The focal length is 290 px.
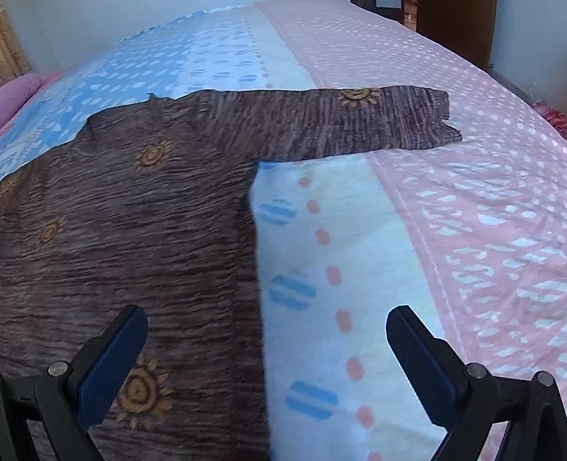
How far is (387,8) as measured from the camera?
2.943m

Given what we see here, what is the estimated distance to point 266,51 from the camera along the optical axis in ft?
1.646

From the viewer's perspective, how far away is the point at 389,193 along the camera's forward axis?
232 millimetres

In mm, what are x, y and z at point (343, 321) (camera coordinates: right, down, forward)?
(39, 58, 177)

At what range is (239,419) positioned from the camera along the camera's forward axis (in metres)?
0.144

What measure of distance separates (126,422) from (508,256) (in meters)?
0.308

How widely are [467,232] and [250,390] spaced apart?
199 millimetres

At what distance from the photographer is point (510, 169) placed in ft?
0.762

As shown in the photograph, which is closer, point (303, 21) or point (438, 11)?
point (303, 21)

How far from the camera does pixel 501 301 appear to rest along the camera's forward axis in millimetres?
162

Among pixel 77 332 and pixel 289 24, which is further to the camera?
pixel 289 24

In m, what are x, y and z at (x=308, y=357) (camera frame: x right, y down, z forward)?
(0.016, 0.078, 0.166)

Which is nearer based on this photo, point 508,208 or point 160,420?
point 160,420

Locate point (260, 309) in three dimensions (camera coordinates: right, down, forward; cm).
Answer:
(-1.5, 5.2, 18.4)

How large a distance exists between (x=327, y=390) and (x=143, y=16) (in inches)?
95.24

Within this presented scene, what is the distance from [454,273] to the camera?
0.600ft

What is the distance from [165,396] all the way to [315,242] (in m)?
0.151

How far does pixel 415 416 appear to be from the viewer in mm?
135

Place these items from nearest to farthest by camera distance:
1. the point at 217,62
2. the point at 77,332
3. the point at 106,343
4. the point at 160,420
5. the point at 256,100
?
the point at 106,343
the point at 160,420
the point at 77,332
the point at 256,100
the point at 217,62

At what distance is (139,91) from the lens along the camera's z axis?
1.523ft

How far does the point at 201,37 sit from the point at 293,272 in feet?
2.629

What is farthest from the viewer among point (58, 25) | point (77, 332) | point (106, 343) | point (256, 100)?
point (58, 25)
